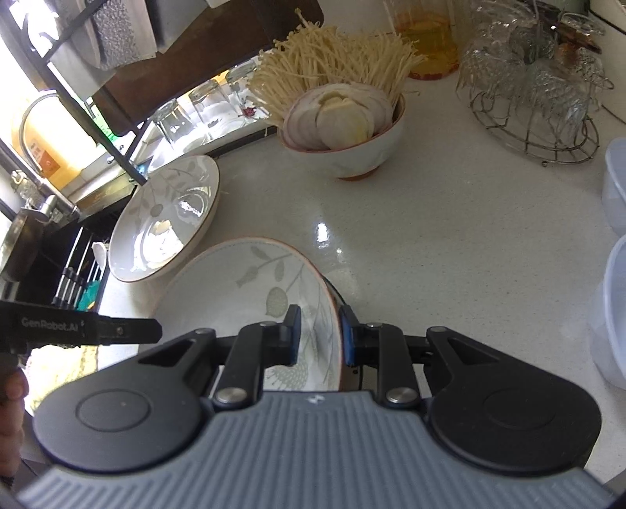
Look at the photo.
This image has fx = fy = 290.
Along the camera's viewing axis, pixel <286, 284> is 17cm out.
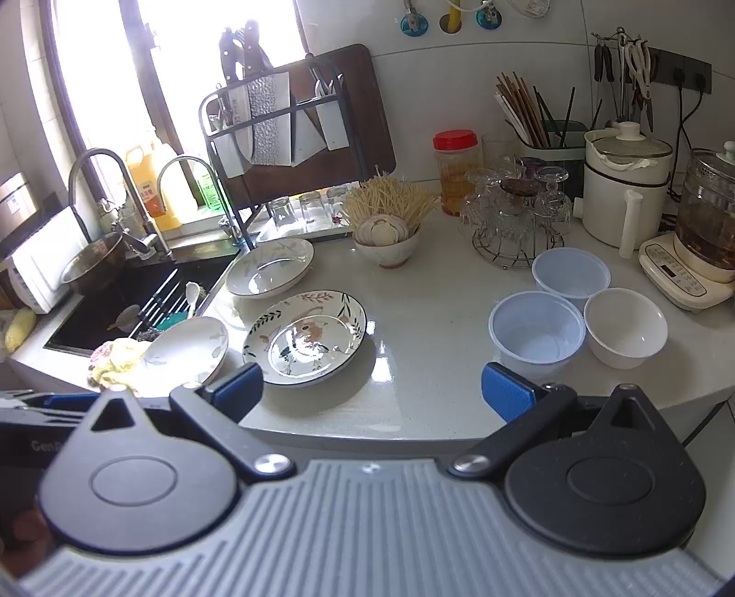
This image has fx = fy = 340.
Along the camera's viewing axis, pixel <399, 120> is 69cm out.
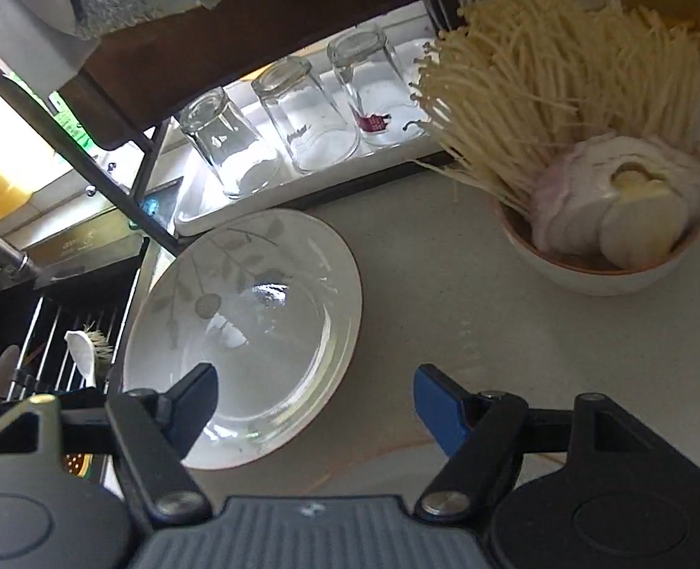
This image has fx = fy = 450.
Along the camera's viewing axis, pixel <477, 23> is 20cm out.
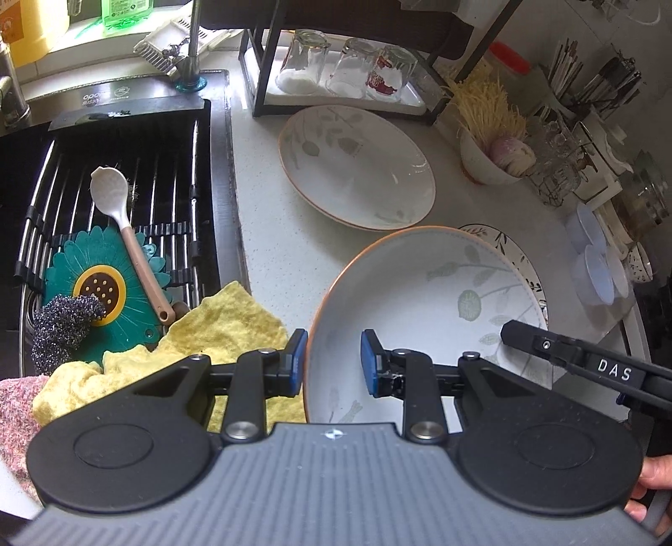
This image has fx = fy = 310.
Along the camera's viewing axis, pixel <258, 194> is 31cm out.
